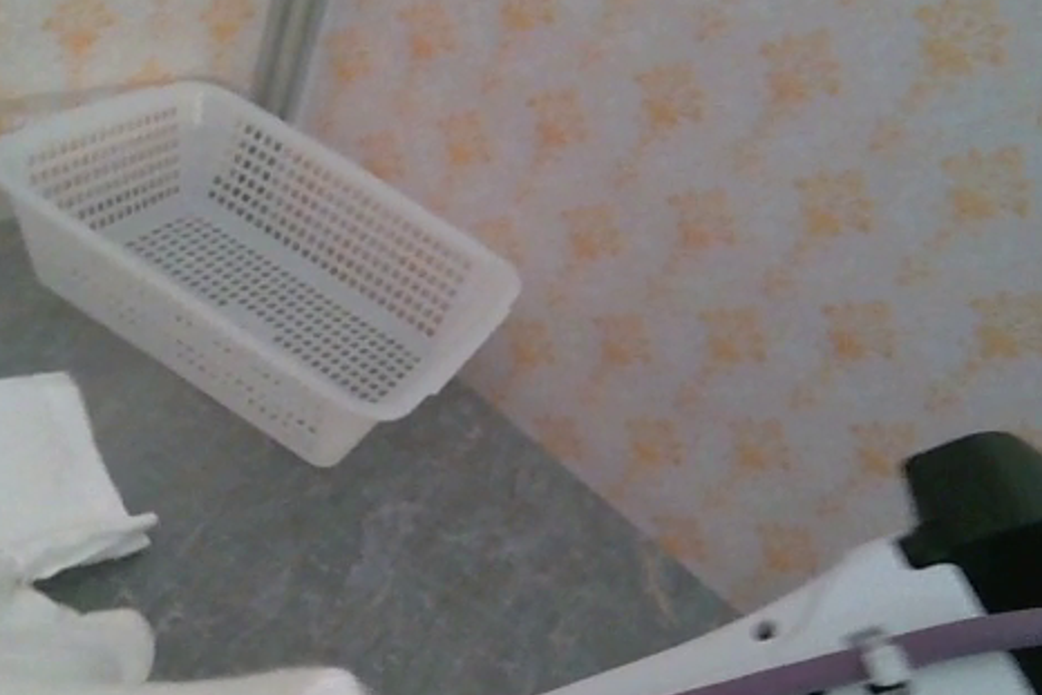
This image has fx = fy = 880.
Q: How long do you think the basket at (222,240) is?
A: 34.9 centimetres.
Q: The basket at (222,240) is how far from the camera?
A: 78.6 centimetres.
